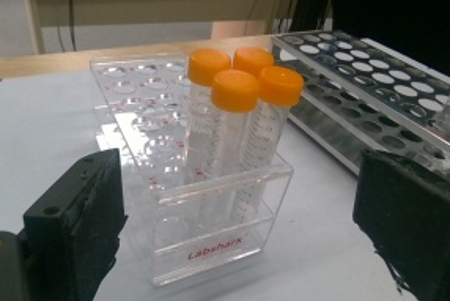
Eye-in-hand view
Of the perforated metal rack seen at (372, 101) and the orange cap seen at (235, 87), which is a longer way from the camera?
The perforated metal rack.
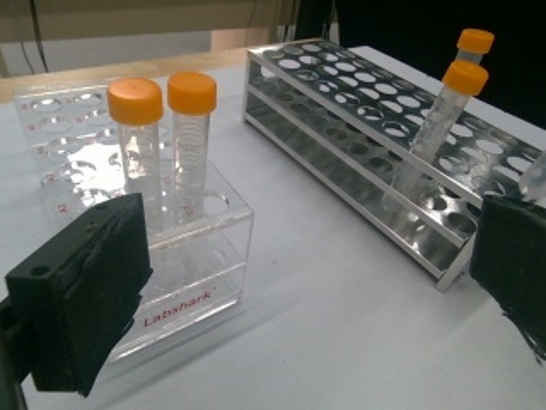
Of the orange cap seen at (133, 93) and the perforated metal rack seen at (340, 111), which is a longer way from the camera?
The perforated metal rack.
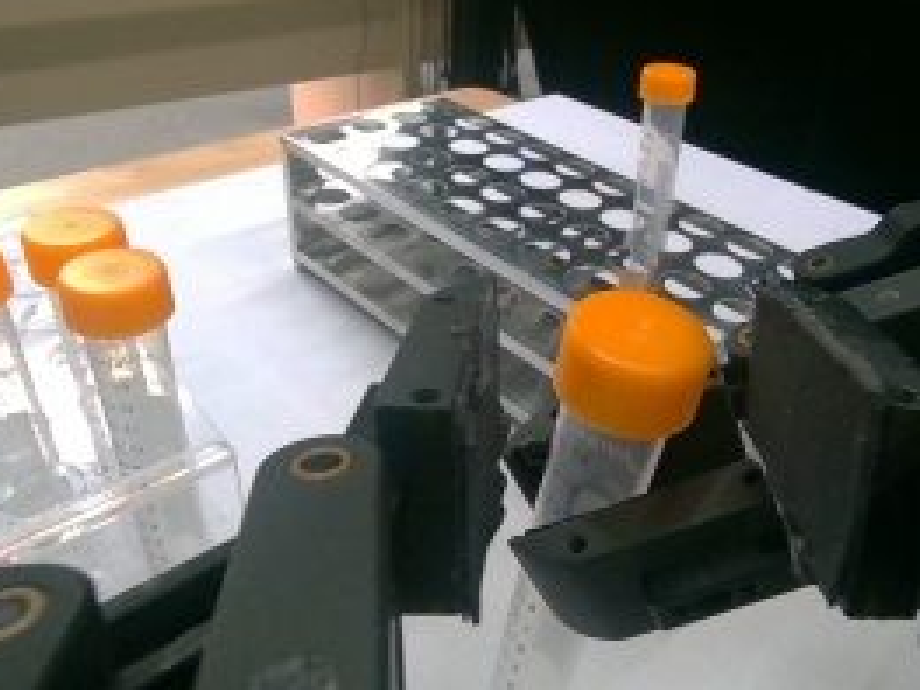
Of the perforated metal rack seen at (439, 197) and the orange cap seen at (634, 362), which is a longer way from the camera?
The perforated metal rack.
